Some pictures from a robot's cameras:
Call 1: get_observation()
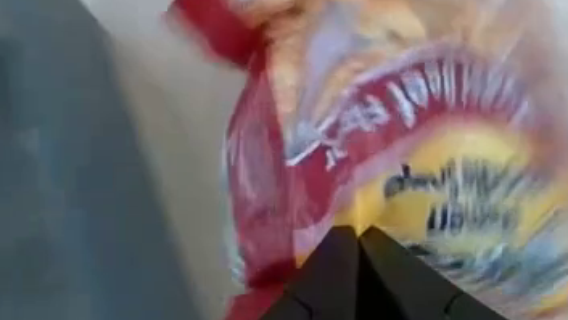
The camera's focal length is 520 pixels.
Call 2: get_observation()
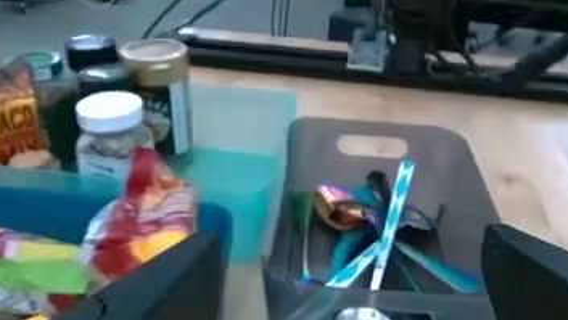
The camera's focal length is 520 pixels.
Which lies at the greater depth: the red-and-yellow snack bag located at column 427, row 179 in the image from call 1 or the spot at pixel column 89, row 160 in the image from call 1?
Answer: The spot at pixel column 89, row 160 in the image from call 1 is the farther one.
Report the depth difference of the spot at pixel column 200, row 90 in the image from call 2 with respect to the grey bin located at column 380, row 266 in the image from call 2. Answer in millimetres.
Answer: That's about 162 mm.
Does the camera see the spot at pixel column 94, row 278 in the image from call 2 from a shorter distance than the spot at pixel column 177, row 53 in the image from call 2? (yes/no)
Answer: yes
